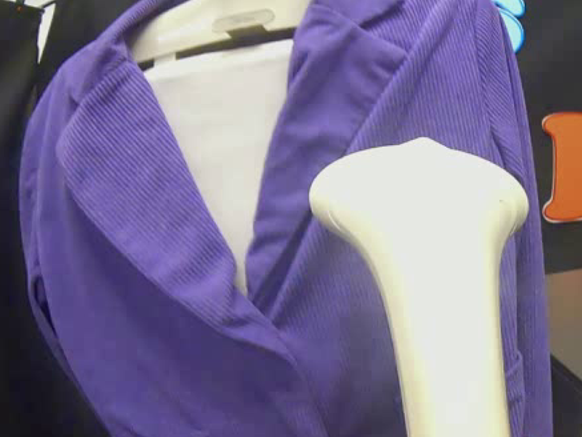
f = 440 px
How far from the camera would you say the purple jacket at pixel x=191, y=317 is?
Maybe 31.7 centimeters.

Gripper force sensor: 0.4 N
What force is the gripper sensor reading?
The gripper force sensor reads 0.4 N.

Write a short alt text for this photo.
Corduroy jacket hanging behind a pale, flared object

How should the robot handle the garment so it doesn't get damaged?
Lift it gently by its hanger

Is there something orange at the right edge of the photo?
Yes, there is an orange shape at the right edge.

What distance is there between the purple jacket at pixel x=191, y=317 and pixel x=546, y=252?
I'd say 94.3 centimeters.

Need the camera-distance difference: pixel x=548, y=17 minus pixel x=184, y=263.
Around 55.4 centimeters, I think.

